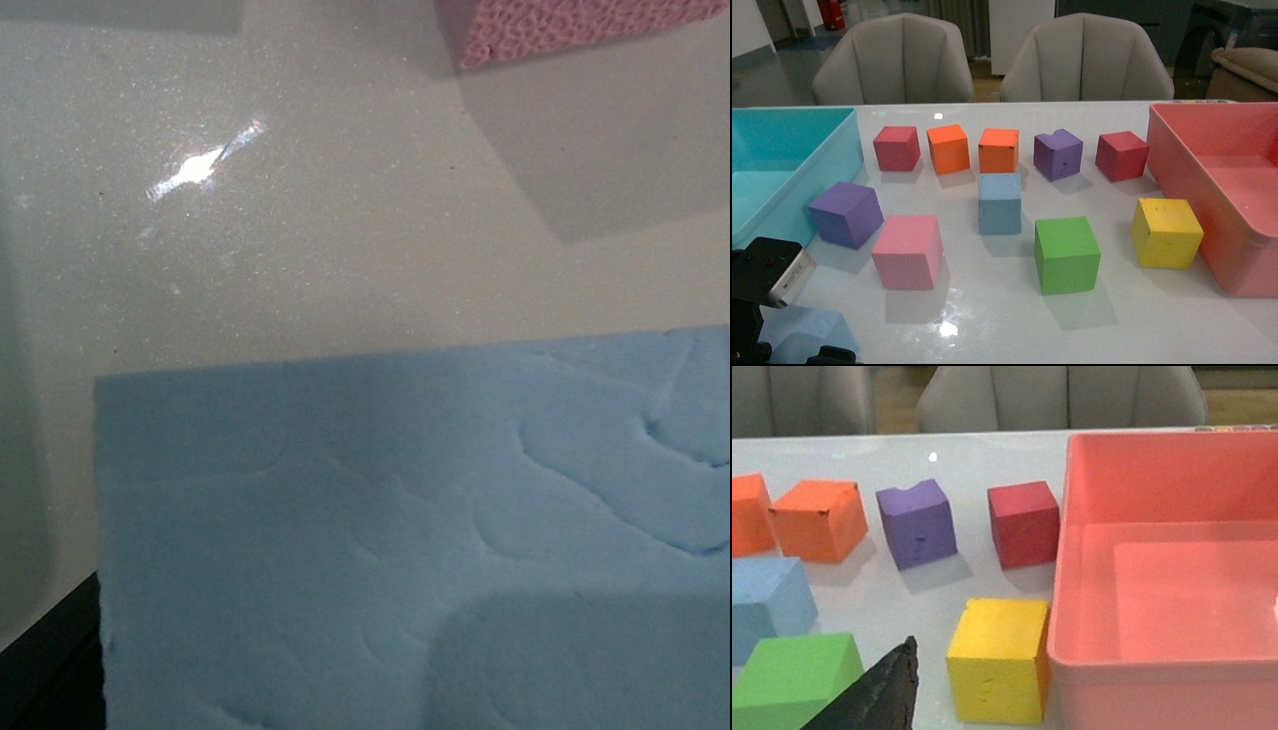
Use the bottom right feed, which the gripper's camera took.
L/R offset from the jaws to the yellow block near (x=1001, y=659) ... 2.6 inches to the left
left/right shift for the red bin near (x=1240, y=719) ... 3.1 inches to the right
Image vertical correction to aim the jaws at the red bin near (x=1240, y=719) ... Down
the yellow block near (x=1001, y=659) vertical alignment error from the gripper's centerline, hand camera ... 7.8 inches down
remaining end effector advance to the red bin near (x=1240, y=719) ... 6.4 inches
